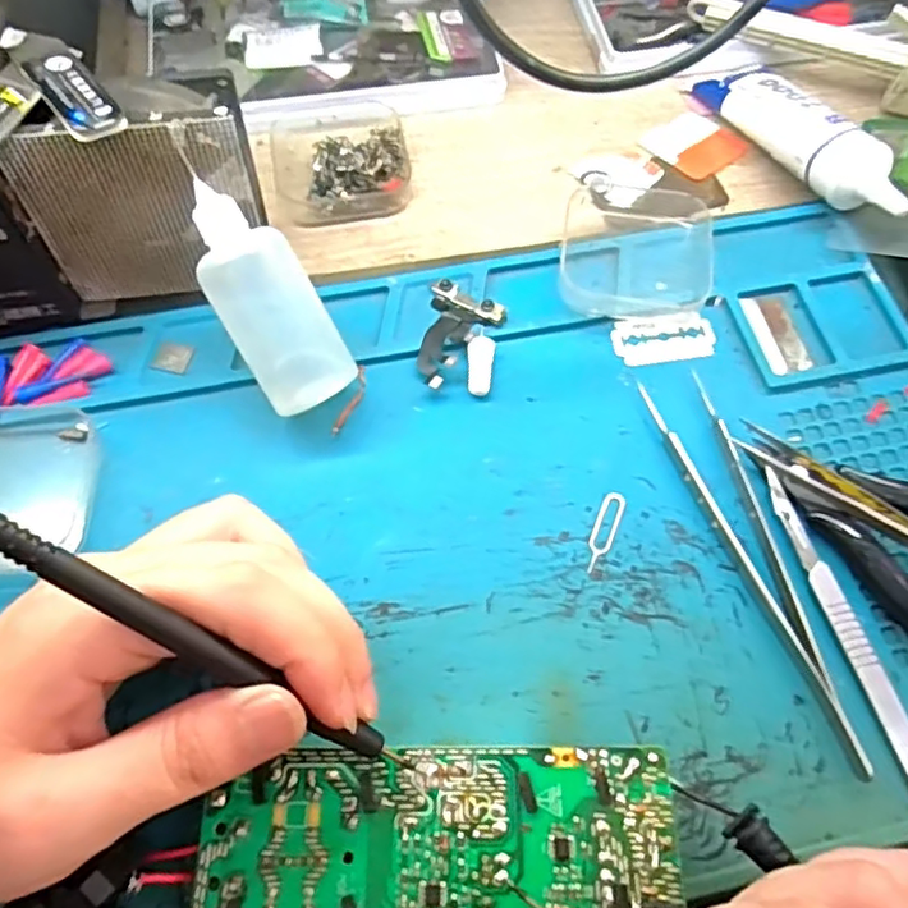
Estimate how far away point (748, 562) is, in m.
0.264
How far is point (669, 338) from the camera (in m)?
0.312
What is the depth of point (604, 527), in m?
0.274
